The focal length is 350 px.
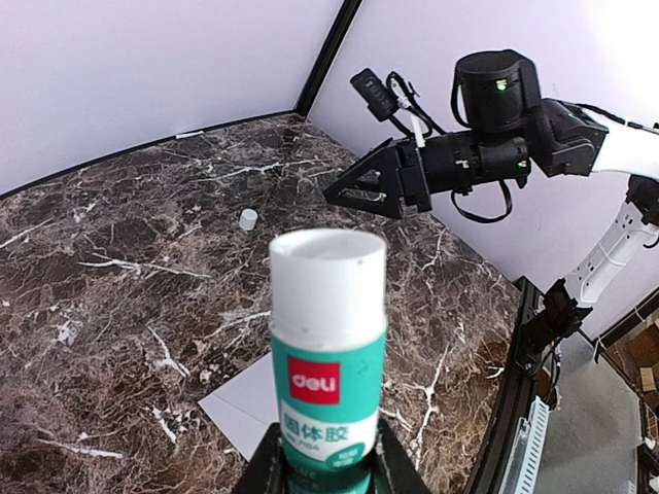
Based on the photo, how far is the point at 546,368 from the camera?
1.810ft

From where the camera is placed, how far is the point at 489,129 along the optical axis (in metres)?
0.278

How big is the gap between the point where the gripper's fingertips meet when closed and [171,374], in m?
0.290

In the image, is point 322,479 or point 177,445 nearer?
point 322,479

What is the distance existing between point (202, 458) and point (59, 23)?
53.1 cm

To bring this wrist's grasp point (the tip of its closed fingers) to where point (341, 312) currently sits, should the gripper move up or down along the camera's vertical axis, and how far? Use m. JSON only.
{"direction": "up", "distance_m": 0.043}

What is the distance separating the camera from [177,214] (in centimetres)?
47.6

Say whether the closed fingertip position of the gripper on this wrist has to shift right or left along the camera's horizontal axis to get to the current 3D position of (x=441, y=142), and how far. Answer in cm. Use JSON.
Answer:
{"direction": "right", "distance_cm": 11.3}

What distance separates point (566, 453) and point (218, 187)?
75.2 centimetres

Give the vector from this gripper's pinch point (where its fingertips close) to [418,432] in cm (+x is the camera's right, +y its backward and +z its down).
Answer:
(11.9, -29.5, 17.4)

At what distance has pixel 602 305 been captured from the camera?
0.671 metres

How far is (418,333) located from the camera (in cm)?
50.3

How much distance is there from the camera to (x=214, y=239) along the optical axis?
0.473 metres

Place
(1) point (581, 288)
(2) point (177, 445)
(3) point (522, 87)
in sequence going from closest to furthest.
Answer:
(3) point (522, 87), (2) point (177, 445), (1) point (581, 288)

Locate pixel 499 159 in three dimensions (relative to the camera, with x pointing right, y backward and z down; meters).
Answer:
(0.168, -0.296, -0.084)

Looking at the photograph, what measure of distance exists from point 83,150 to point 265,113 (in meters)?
0.467

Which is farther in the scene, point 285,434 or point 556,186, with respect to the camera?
point 556,186

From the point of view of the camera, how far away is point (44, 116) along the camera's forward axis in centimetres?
37.0

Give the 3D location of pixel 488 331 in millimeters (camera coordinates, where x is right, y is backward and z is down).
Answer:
(300, -574, 149)

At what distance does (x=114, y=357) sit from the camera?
309 millimetres

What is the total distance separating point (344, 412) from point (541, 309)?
81.8 cm

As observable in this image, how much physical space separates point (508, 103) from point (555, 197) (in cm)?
54.5

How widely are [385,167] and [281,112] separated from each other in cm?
63.9

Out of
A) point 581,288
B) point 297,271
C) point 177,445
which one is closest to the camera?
point 297,271

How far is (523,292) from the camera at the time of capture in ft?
2.359

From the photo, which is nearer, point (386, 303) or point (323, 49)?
point (386, 303)

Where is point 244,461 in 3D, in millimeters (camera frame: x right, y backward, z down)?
(-74, -294, 205)
